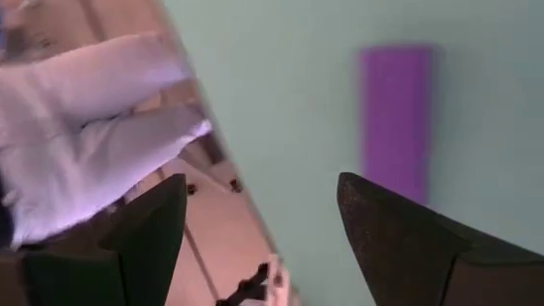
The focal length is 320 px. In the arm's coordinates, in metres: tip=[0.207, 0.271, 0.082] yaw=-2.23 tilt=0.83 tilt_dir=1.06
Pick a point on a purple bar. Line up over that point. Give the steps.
Purple bar: pixel (398, 120)
Spot straight below the gripper: (365, 122)
Gap right in the image ~ 0.018 m
Gap up in the image ~ 0.010 m
Image right, in the arm's axes = (cos(yaw), sin(yaw)) = (cos(-2.23), sin(-2.23)) = (-0.612, -0.790)
Image up, in the arm's axes = (-sin(yaw), cos(yaw)) = (0.790, -0.612)
Move = gap right * image right + gap up * image up = 0.018 * (-0.612, -0.790) + 0.010 * (0.790, -0.612) = (-0.003, -0.020) m
New position = tip + move = (0.207, 0.271) + (-0.003, -0.020) = (0.204, 0.251) m
Length of the move = sqrt((-0.003)**2 + (-0.020)**2) = 0.02022 m
Lined up to begin with (within 0.02 m)? 0.02022 >= 0.02, so no
